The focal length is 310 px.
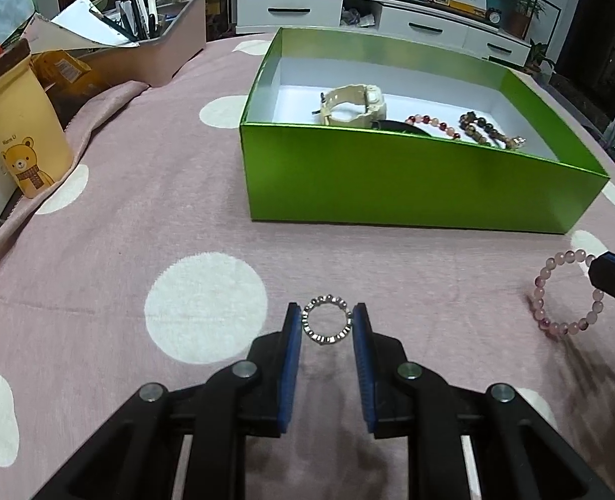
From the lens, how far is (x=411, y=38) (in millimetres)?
1478

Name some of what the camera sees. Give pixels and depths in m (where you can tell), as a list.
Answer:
- bench (124,226): 0.189 m
- small silver beaded ring (326,326)

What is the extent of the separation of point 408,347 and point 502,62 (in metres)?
2.428

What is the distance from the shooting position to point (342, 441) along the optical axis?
0.125 m

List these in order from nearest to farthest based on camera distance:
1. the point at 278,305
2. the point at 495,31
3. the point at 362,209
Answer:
the point at 278,305
the point at 362,209
the point at 495,31

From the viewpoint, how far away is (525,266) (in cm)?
18.7

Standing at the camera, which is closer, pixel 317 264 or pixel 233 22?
pixel 317 264

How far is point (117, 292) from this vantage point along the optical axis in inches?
6.36

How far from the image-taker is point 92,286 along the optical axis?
0.162m

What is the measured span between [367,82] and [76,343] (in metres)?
0.356

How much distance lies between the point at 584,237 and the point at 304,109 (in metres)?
0.309

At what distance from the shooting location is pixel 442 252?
0.629 feet

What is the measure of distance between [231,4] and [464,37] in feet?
4.770

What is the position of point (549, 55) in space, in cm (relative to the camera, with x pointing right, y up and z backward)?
(208.0, 166.3, -163.6)

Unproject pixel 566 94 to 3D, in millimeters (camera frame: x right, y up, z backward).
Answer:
(2267, 1345, -1713)

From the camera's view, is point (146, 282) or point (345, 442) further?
point (146, 282)

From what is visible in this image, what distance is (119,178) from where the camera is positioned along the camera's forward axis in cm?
21.7

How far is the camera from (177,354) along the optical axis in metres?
0.145
